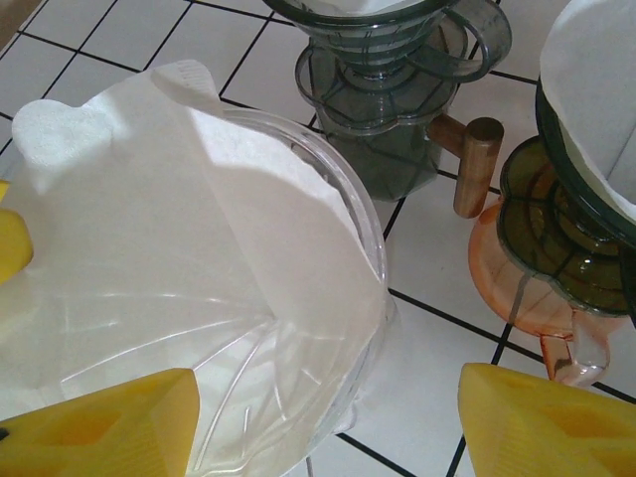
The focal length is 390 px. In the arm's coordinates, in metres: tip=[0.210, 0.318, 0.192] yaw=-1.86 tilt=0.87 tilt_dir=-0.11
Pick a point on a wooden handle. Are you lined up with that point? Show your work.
Wooden handle: pixel (475, 143)
Spot straight below the gripper: (381, 395)
Offset right in the image ≈ 0.065 m
Offset up in the image ≈ 0.119 m
Image right, in the arm's axes = (cos(yaw), sin(yaw)) = (cos(-1.86), sin(-1.86)) = (-0.285, -0.958)
Image up, in the arm's axes = (-sin(yaw), cos(yaw)) = (0.958, -0.285)
Move = offset right * image right + offset up * image up = 0.065 * (-0.285, -0.958) + 0.119 * (0.958, -0.285) = (0.095, -0.096) m
New position = tip + move = (0.210, 0.318) + (0.095, -0.096) = (0.305, 0.222) m
Length of the move = sqrt(0.095^2 + (-0.096)^2) = 0.135 m
Lined up (within 0.02 m)? 0.135 >= 0.02, so no
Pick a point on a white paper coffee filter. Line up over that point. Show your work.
White paper coffee filter: pixel (588, 55)
Spot straight below the gripper: (381, 395)
Offset right in the image ≈ 0.086 m
Offset up in the image ≈ 0.099 m
Image right, in the arm's axes = (cos(yaw), sin(yaw)) = (cos(-1.86), sin(-1.86)) = (-0.285, -0.958)
Image up, in the arm's axes = (-sin(yaw), cos(yaw)) = (0.958, -0.285)
Move = offset right * image right + offset up * image up = 0.086 * (-0.285, -0.958) + 0.099 * (0.958, -0.285) = (0.070, -0.111) m
New position = tip + move = (0.210, 0.318) + (0.070, -0.111) = (0.280, 0.207) m
Length of the move = sqrt(0.070^2 + (-0.111)^2) = 0.131 m
Lined up to begin with (within 0.02 m)? 0.131 >= 0.02, so no
